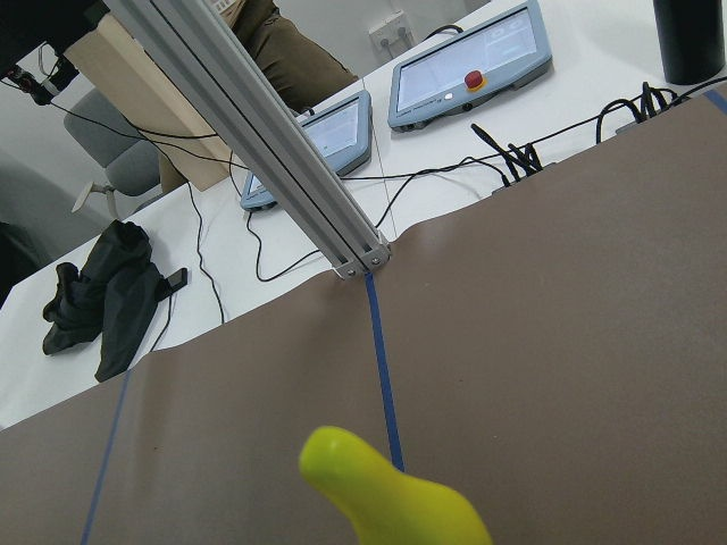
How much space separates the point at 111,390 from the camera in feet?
2.457

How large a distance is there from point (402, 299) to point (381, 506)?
1.450 ft

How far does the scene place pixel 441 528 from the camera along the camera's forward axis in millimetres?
135

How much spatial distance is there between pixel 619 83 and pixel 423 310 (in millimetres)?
491

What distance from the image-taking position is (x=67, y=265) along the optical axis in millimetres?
1151

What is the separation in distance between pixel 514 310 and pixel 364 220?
0.192 meters

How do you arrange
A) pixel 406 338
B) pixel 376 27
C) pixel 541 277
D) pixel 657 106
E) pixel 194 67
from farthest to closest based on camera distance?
1. pixel 376 27
2. pixel 657 106
3. pixel 406 338
4. pixel 541 277
5. pixel 194 67

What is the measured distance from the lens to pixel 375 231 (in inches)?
23.71

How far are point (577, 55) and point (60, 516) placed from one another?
99.3cm

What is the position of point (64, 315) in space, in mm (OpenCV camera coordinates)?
(-614, 91, 1074)

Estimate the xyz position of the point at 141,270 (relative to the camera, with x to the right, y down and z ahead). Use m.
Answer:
(-0.462, 0.000, 1.090)

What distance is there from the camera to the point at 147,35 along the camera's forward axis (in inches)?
16.34

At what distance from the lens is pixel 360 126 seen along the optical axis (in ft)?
3.286

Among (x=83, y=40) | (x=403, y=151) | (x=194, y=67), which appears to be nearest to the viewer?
(x=194, y=67)

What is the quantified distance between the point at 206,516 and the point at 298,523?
117mm

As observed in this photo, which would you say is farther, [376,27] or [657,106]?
[376,27]

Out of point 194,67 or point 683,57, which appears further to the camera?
point 683,57

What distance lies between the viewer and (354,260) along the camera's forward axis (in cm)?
60.9

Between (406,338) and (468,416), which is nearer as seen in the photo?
(468,416)

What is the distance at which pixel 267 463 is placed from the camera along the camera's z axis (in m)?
0.527

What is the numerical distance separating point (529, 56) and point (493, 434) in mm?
676

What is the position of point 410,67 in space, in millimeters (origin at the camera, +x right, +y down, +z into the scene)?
(94, -407, 1050)

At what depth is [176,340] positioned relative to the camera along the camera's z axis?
3.090 feet
